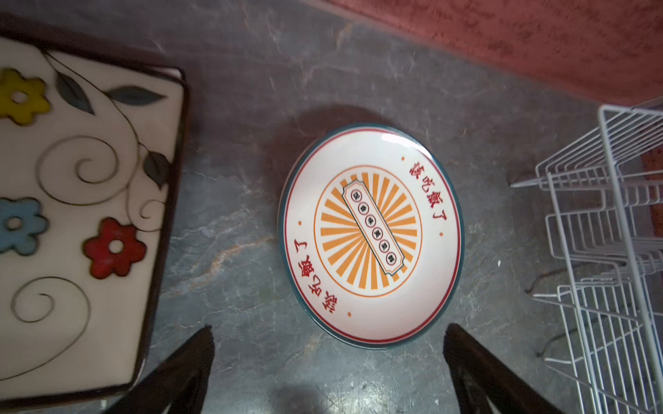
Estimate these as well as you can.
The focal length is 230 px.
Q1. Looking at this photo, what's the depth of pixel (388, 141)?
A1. 0.252 m.

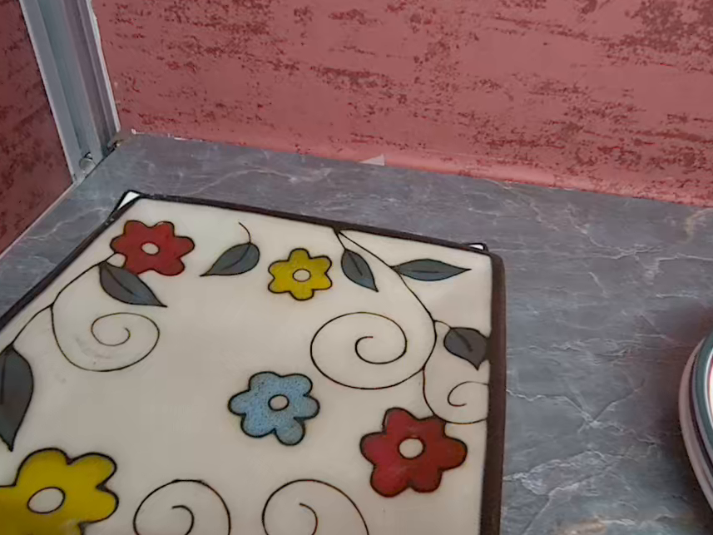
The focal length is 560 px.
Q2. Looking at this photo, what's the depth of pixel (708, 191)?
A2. 0.434 m.

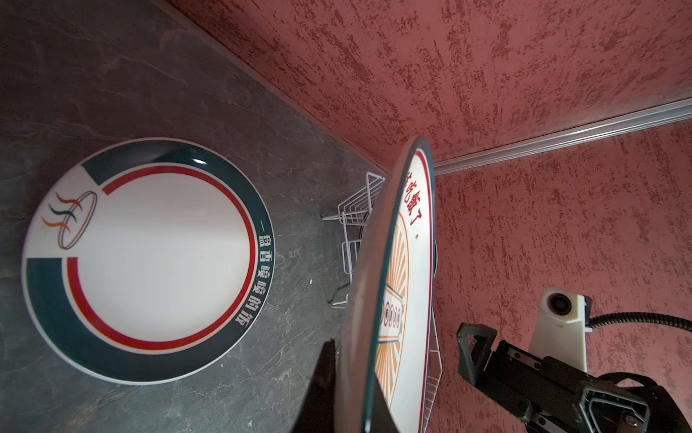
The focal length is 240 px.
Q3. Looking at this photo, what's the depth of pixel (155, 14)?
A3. 0.250 m.

